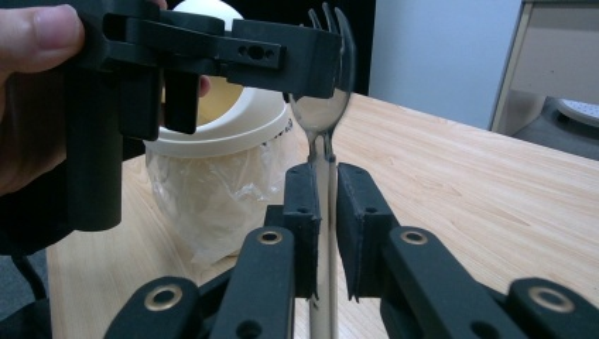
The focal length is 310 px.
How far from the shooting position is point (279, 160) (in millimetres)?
283

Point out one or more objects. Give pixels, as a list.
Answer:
- tines [332, 27]

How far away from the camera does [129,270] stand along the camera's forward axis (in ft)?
1.035

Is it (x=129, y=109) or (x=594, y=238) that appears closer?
(x=129, y=109)

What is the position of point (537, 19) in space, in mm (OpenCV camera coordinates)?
(923, -581, 1180)

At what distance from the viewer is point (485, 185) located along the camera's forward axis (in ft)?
1.235

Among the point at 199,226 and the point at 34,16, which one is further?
the point at 199,226

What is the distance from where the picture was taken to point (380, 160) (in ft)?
1.469

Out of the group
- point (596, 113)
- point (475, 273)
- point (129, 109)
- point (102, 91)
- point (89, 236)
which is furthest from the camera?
point (596, 113)

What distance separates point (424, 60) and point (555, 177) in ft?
4.560

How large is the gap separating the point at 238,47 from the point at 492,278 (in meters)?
0.283

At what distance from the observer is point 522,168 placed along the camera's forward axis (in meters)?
0.400

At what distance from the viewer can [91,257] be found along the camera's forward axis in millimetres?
337

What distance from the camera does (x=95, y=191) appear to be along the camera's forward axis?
0.174 meters

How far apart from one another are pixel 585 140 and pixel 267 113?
1.905 m

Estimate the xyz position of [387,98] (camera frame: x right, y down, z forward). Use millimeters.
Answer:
(546, -436, 1886)

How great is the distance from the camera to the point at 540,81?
125.9cm

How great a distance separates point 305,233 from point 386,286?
0.023 meters
